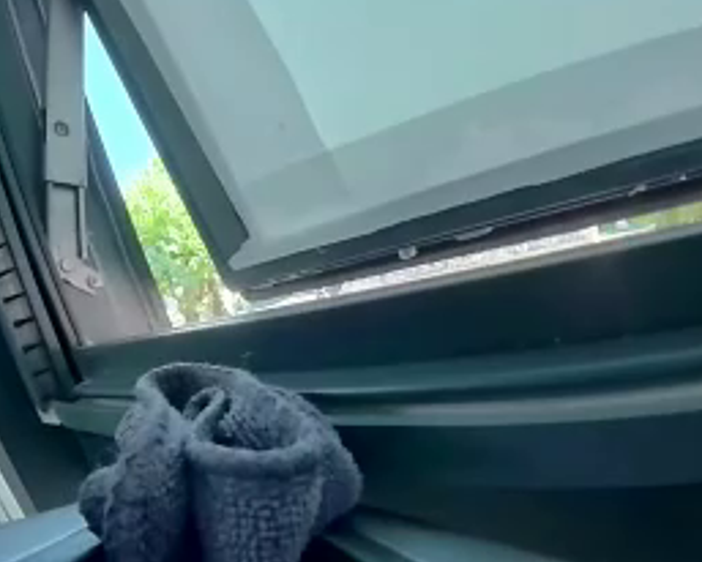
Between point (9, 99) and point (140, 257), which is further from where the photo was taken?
point (140, 257)

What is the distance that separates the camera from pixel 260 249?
1.014 ft

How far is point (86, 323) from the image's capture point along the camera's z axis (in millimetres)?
222

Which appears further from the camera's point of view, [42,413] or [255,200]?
[255,200]

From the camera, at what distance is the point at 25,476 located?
0.178 meters

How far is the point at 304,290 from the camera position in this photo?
11.68 inches

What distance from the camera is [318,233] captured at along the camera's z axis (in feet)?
0.952

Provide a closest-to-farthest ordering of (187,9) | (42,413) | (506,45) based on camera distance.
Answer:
(42,413) → (506,45) → (187,9)

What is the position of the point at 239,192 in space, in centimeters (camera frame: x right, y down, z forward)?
(-8.6, -7.1, 31.5)

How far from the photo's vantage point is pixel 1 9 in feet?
0.576

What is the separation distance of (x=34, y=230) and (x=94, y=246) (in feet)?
0.223

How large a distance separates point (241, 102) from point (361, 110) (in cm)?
9.2

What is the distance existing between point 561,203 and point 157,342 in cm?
19.5

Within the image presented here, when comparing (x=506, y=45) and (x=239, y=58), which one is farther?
(x=239, y=58)

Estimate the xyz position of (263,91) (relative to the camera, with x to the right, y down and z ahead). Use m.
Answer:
(-0.057, -0.135, 0.276)

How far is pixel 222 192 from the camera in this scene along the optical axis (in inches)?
12.07

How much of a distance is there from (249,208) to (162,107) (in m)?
0.103

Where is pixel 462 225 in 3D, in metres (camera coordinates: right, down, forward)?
(0.058, -0.029, 0.220)

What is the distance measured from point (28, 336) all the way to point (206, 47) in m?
0.240

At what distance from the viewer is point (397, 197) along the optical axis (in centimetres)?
27.8

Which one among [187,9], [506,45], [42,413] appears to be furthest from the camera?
[187,9]

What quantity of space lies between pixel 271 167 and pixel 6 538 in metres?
0.284

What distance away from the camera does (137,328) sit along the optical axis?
0.274 metres
